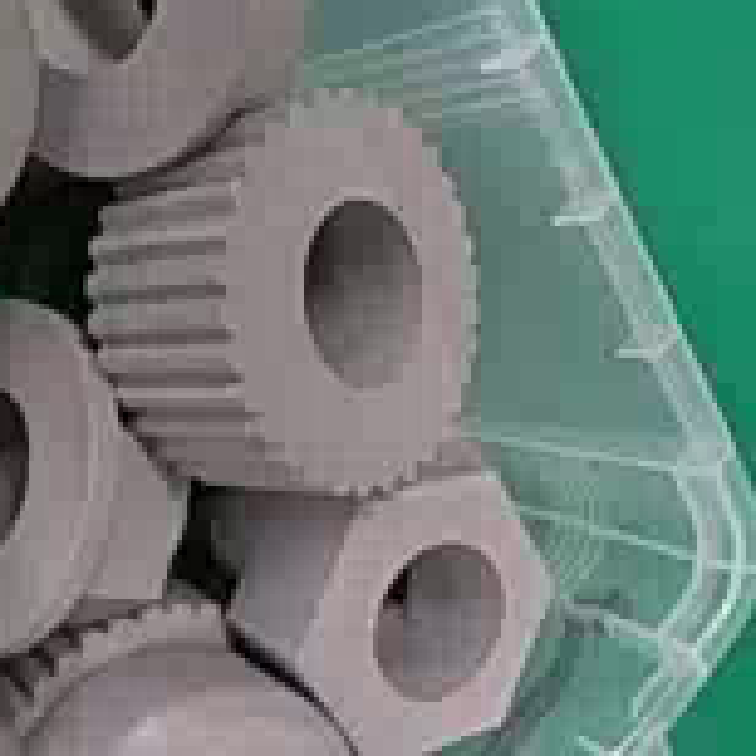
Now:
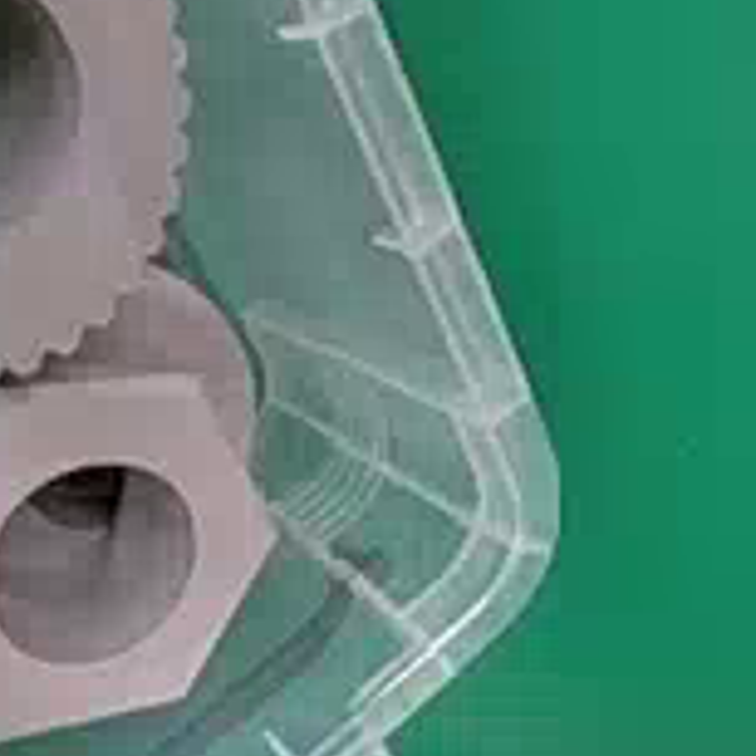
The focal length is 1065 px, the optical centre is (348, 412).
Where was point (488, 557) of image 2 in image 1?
[713, 582]
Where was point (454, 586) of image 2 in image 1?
[692, 607]
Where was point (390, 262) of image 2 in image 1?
[627, 367]
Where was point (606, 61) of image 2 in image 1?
[681, 194]
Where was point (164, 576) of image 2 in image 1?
[471, 631]
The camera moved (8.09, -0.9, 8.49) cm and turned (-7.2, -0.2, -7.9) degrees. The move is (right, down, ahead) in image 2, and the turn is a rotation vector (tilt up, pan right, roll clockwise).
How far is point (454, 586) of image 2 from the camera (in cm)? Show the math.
Same point in image 1: (692, 607)
Lens distortion: small
With the camera's turn undone = (692, 607) rotated by (7.2, 0.2, 7.9) degrees = (670, 516)
Disparity in x = 670 − 454 = 216 px
Pixels from centre = 670 − 348 = 322 px
Depth = (focal length × move right − pixels from centre × move ahead) / disparity = (1065 × 8.09 − 322 × 8.49) / 216 = (8615.85 − 2733.78) / 216 = 5882.07 / 216 = 27.2 cm
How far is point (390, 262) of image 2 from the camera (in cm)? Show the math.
Same point in image 1: (627, 367)
Lens distortion: small
With the camera's turn undone = (627, 367) rotated by (7.2, 0.2, 7.9) degrees = (647, 272)
Disparity in x = 647 − 390 = 257 px
Pixels from centre = 647 − 348 = 299 px
Depth = (focal length × move right − pixels from centre × move ahead) / disparity = (1065 × 8.09 − 299 × 8.49) / 257 = (8615.85 − 2538.51) / 257 = 6077.34 / 257 = 23.6 cm
